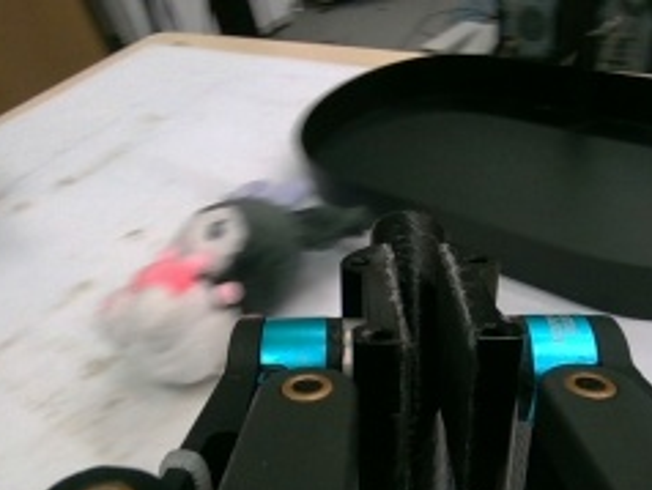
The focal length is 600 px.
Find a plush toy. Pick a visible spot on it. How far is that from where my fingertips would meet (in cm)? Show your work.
Where the fingertips would meet: at (413, 362), depth ≈ 11.2 cm
Plush toy: at (220, 277), depth ≈ 26.6 cm
Ahead = object depth - fingertip depth = 26.6 - 11.2 = 15.4 cm
Right of the fingertips ≈ -7.4 cm
Down from the fingertips ≈ -2.9 cm
Distance = sqrt(ahead^2 + right^2 + down^2) = sqrt(15.4^2 + (-7.4)^2 + (-2.9)^2) = 17.3 cm
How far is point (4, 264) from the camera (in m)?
0.388
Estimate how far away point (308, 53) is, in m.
0.553
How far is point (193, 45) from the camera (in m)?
0.638
